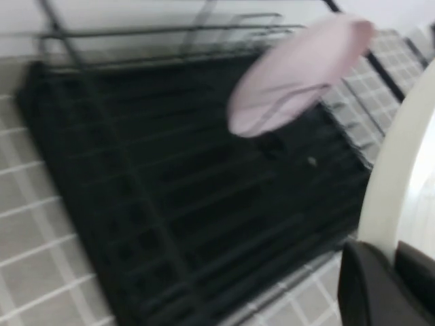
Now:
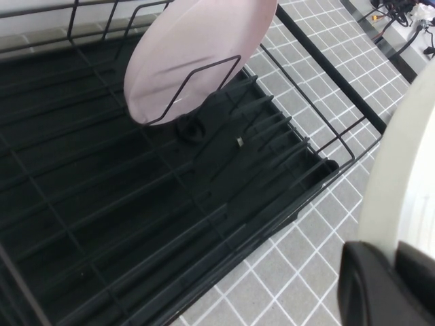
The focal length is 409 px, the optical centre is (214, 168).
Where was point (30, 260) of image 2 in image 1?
[133, 241]
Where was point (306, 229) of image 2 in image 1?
hidden
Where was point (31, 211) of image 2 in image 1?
[134, 200]
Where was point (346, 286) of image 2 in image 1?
on the gripper
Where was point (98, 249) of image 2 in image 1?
[187, 240]
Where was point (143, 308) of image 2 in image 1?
[223, 296]
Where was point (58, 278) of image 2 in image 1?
[155, 259]
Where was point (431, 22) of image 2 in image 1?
out of view
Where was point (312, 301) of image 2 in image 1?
hidden
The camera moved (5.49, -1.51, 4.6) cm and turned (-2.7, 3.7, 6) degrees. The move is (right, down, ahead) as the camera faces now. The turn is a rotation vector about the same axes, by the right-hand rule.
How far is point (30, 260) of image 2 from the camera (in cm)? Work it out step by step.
Match in image 1: (133, 241)
Lens distortion: small
Without the rotation = (133, 241) rotated by (2.7, -3.7, -6) degrees = (113, 232)
Shift in x = 113 - 30 = 83 px
Pixels from centre = 113 - 214 = -101 px
Depth = (focal length × move right - pixels from centre × move ahead) / shift = (409 × 5.49 - (-101) × 4.6) / 83 = (2245.41 - (-464.6)) / 83 = 2710.01 / 83 = 32.7 cm
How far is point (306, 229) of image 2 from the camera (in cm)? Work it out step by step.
Match in image 1: hidden, so can't triangulate
Estimated depth ≈ 50.8 cm
